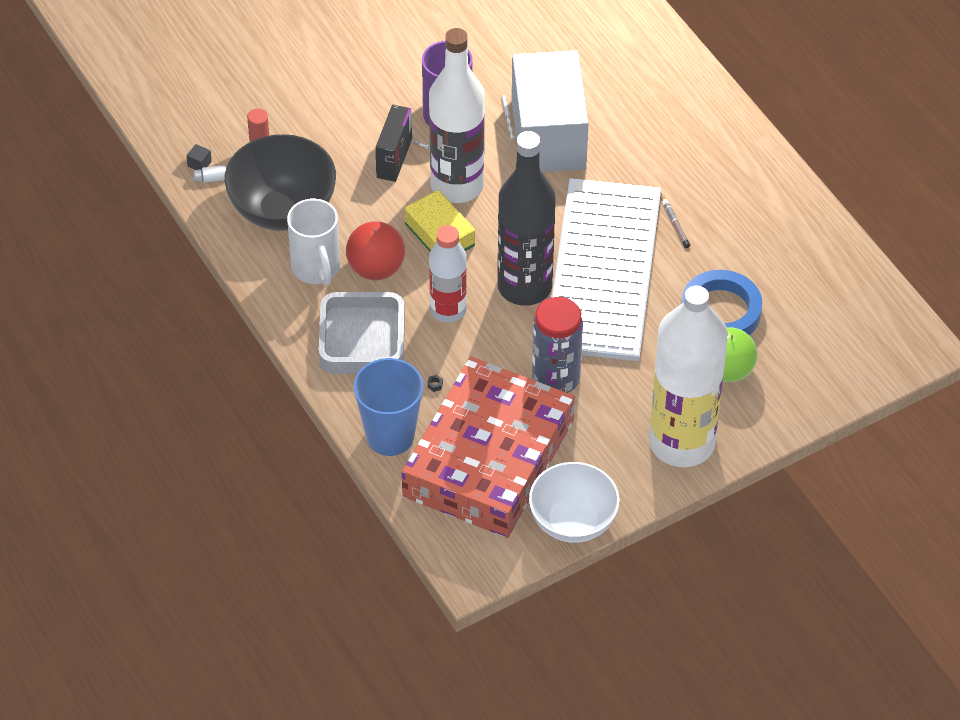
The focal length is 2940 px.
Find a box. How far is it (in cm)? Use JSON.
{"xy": [393, 143], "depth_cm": 411.3}
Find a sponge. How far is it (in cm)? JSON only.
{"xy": [435, 217], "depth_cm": 407.1}
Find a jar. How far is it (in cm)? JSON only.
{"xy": [557, 344], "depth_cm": 383.8}
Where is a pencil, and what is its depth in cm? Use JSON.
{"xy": [675, 222], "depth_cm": 410.4}
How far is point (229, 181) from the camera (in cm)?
409.2
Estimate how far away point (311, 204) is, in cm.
401.2
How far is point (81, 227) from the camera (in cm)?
514.8
